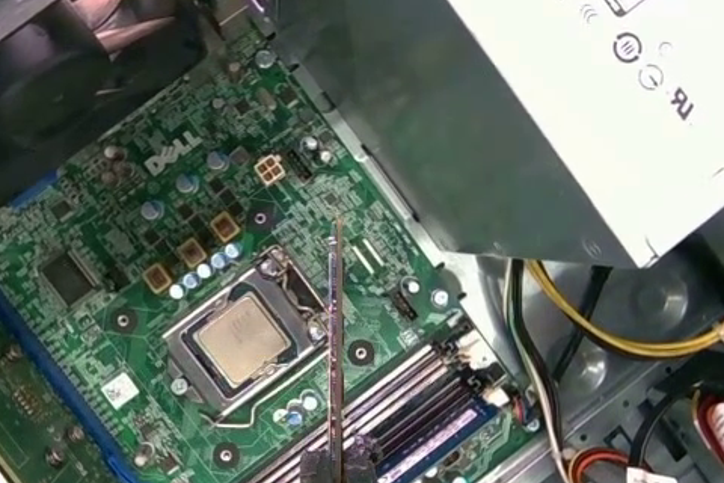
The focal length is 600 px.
If the fan is ranked as more distant from the camera than the processor socket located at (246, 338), is that ranking wrong or correct?
=> Wrong.
With equal real widths, which would appear wider in the image: the processor socket or the fan?
=> The fan.
Measuring distance in pixels from the image's bottom edge, which of the fan or the processor socket is closer?
=> The processor socket.
Rotate the picture 90 degrees clockwise: which edge, bottom or top, is the processor socket now closer to?
=> Top.
Cropping in from just one edge, from which edge, top or bottom, would the fan survive longer than the processor socket?
=> Bottom.
